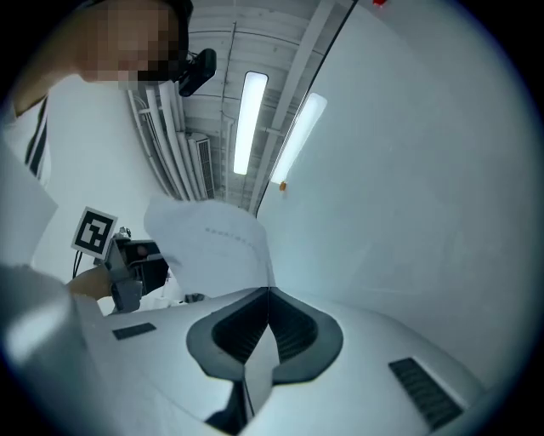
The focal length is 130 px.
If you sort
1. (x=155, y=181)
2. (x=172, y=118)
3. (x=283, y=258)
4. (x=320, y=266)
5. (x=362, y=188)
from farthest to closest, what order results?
(x=155, y=181), (x=172, y=118), (x=283, y=258), (x=320, y=266), (x=362, y=188)

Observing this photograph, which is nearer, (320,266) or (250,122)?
(320,266)

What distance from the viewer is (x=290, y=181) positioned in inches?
12.58

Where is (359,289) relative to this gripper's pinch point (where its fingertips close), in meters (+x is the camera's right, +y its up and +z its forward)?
(0.075, -0.001, -0.027)

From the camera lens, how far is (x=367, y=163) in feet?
0.307

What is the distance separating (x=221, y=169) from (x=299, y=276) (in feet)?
7.134

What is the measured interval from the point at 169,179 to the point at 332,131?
2528 millimetres

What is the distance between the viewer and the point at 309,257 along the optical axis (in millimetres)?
161

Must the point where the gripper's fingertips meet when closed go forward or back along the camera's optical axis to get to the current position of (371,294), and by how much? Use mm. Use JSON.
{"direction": "back", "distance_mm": 37}

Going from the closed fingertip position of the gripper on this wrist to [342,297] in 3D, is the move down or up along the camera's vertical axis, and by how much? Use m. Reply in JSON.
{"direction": "down", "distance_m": 0.027}

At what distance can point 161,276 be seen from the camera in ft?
0.582

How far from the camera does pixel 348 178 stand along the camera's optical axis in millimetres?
119

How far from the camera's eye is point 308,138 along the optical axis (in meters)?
0.251

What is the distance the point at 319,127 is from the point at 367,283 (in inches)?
10.24

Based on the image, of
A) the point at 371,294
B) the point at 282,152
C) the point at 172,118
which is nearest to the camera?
the point at 371,294

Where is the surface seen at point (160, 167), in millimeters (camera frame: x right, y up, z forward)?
(-1720, 797, 1554)

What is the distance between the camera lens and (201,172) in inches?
67.64

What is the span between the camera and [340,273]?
104mm

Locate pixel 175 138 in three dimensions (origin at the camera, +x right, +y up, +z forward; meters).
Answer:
(-1.151, 0.968, 1.190)

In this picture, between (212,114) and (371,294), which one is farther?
(212,114)

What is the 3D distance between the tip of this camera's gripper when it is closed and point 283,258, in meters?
0.149

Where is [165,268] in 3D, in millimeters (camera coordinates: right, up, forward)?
(-185, -88, 179)

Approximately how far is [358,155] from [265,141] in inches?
66.52

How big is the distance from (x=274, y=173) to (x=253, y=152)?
4.420 ft

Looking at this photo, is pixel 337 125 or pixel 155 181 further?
pixel 155 181

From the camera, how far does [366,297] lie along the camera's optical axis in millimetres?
71

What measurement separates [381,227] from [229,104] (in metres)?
1.751
